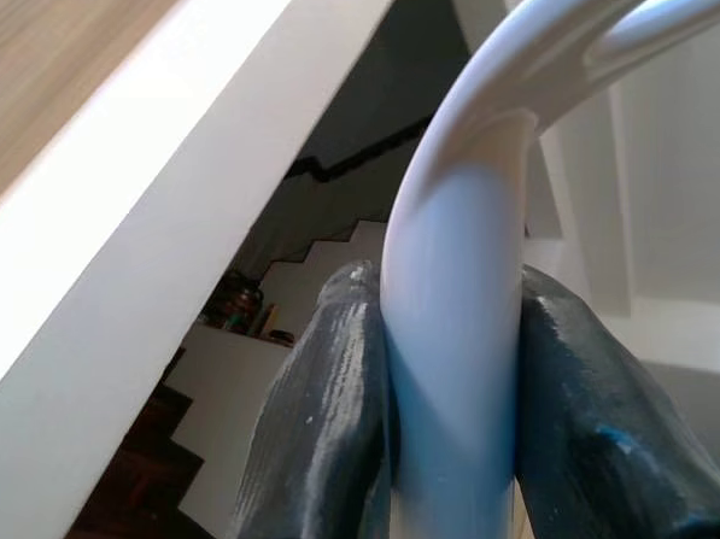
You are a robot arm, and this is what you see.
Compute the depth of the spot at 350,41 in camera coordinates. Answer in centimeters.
around 85 cm

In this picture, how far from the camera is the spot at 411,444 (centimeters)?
around 7 cm

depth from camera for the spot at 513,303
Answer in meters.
around 0.07 m

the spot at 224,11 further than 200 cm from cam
nope

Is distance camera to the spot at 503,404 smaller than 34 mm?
nope

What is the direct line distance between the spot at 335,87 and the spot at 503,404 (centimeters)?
around 85 cm

